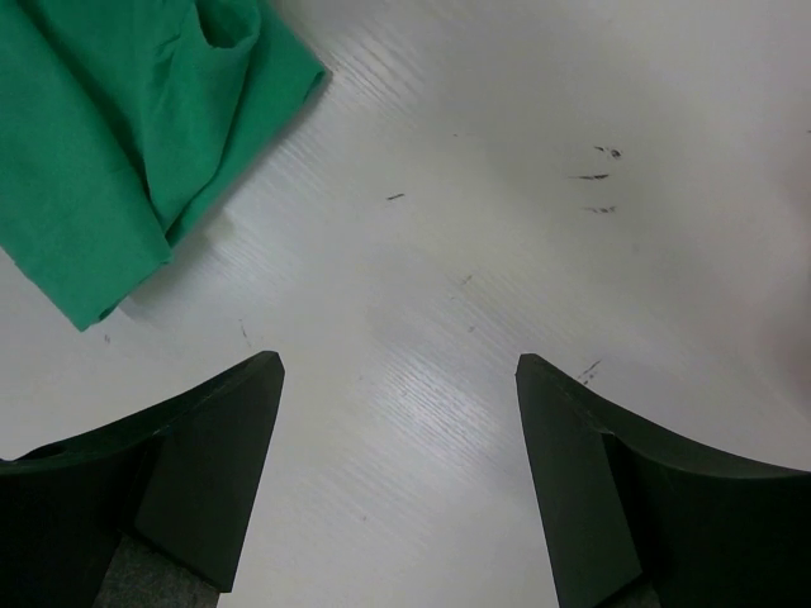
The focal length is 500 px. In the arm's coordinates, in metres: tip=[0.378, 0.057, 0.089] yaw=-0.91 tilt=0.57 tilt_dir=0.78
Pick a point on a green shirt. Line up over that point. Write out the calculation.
Green shirt: at (140, 104)
Spot straight below the gripper: (417, 292)
Offset right in the image: about -0.112 m
Offset up in the image: about 0.079 m
Image right, in the arm's axes = (cos(yaw), sin(yaw)) = (cos(-0.91), sin(-0.91)) = (0.614, -0.790)
Image up, in the arm's axes = (-sin(yaw), cos(yaw)) = (0.790, 0.614)
Move = offset right * image right + offset up * image up = -0.112 * (0.614, -0.790) + 0.079 * (0.790, 0.614) = (-0.006, 0.137) m
New position = tip + move = (0.378, 0.057) + (-0.006, 0.137) = (0.372, 0.194) m
Length of the move = sqrt((-0.006)^2 + 0.137^2) = 0.137 m
Already lined up (within 0.02 m)? 0.137 >= 0.02, so no
